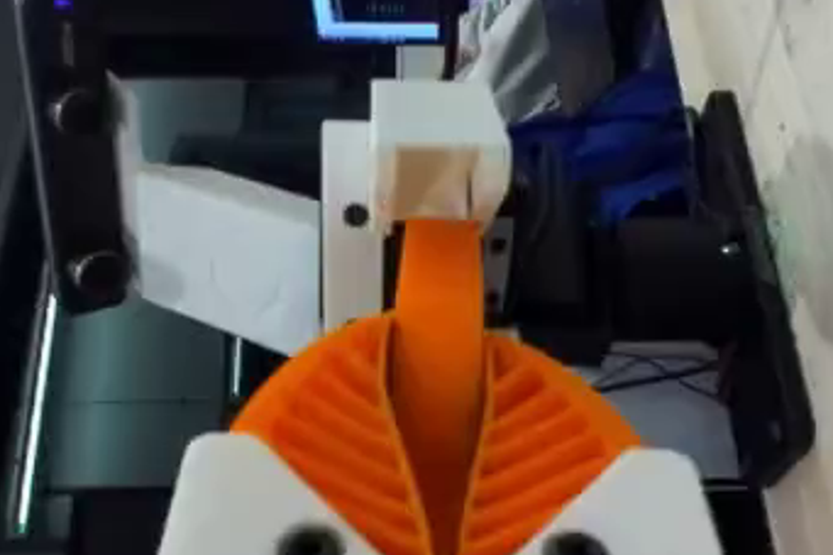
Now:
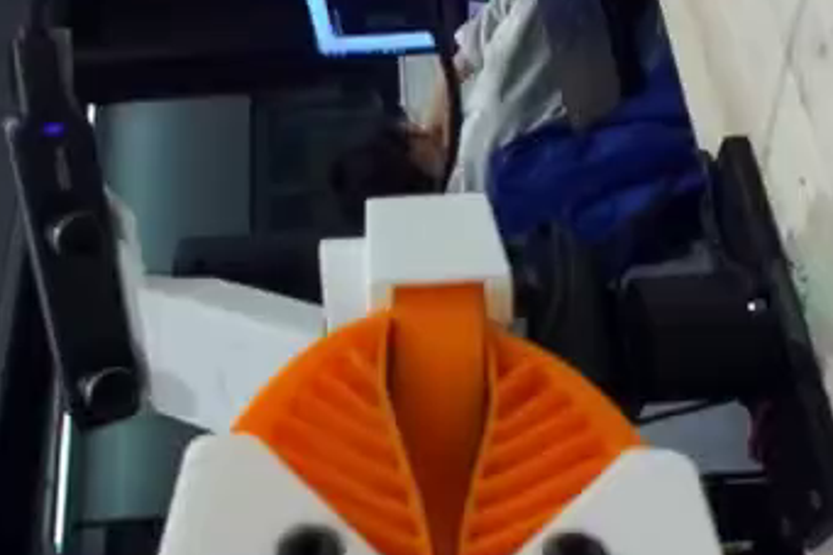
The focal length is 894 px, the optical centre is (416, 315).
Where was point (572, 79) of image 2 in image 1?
[567, 62]
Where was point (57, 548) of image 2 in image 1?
[22, 517]
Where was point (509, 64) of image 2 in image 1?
[506, 54]
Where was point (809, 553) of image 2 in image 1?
[767, 491]
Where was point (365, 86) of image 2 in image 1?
[362, 77]
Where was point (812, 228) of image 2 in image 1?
[788, 172]
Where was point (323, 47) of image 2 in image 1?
[322, 31]
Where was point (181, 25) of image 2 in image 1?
[182, 2]
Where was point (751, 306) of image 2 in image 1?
[725, 249]
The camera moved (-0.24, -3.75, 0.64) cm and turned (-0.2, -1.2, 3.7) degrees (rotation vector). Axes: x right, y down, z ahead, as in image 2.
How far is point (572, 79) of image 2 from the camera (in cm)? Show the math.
Match in image 1: (567, 62)
Lens distortion: small
Without the rotation = (567, 62) rotated by (0.2, 1.2, -3.7) degrees = (570, 48)
Disparity in y = 48 − 79 = -31 px
Pixels from centre = 48 − 315 = -267 px
Depth = (focal length × move down − pixels from centre × move ahead) / disparity = (894 × (-3.75) − (-267) × 0.64) / (-31) = (-3352.5 − (-170.88)) / (-31) = -3181.62 / (-31) = 102.6 cm
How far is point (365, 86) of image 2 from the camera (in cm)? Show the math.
Match in image 1: (362, 77)
Lens distortion: small
Without the rotation = (362, 77) rotated by (0.2, 1.2, -3.7) degrees = (365, 77)
Disparity in y = 77 − 86 = -9 px, too small to triangulate
Estimated depth ≈ 331.9 cm
